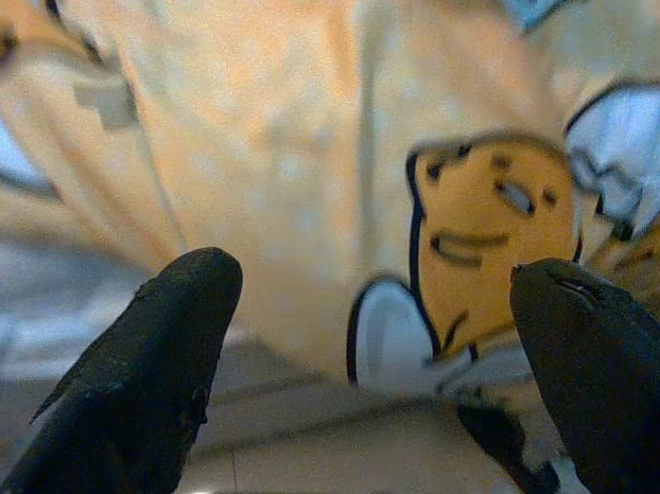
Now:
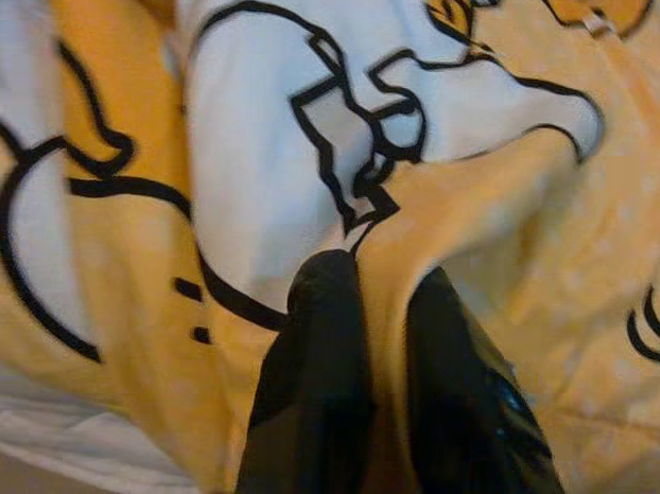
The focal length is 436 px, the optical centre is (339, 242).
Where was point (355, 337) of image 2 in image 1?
on the gripper
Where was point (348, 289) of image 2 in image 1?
on the gripper
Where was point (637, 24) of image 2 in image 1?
out of view
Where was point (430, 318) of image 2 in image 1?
on the gripper
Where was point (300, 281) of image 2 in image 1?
on the gripper
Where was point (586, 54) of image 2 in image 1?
out of view
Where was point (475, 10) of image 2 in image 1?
out of view
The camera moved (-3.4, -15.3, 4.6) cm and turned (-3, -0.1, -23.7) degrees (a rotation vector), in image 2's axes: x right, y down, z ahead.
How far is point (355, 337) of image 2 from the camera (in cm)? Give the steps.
Same point in image 1: it moves with the camera, so can't triangulate
Depth ≈ 6.4 cm
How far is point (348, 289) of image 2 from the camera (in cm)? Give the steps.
Same point in image 1: it moves with the camera, so can't triangulate
Depth ≈ 7.3 cm
